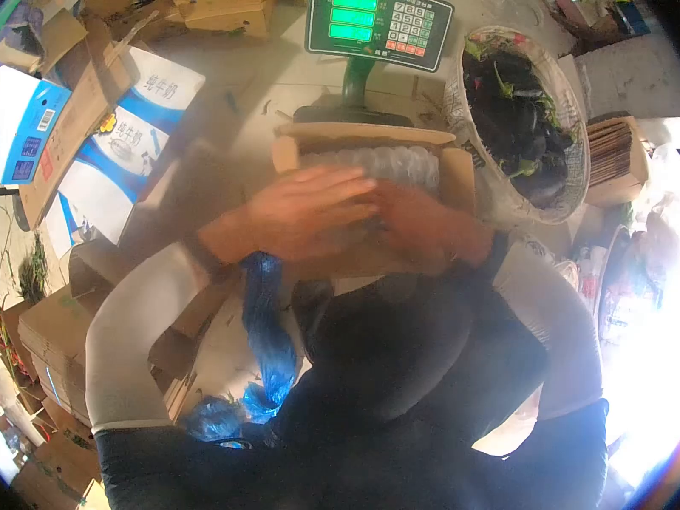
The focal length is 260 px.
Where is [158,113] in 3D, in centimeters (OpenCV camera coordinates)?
(-33.1, -25.6, 34.1)

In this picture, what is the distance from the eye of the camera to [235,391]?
0.77 meters

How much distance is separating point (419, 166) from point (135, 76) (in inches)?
22.62

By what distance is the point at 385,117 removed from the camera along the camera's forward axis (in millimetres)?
573

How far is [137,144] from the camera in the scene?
1.127ft

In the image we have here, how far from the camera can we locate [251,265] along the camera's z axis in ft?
2.06

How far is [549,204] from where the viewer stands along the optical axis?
599mm

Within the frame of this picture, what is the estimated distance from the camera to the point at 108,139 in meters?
0.33

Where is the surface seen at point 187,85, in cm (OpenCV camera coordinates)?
(-27.4, -30.6, 34.2)

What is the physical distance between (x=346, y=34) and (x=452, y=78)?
1.152ft

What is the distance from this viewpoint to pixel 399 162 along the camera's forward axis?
364 millimetres

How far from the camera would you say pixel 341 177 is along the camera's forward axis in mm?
301

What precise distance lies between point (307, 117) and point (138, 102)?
38.9cm

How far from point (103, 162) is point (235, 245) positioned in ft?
1.26

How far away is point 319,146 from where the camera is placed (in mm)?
357

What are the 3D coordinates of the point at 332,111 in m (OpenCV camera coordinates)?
(-0.015, -0.347, 0.568)

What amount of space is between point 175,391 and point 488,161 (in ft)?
3.13

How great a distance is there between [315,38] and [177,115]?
0.28 meters
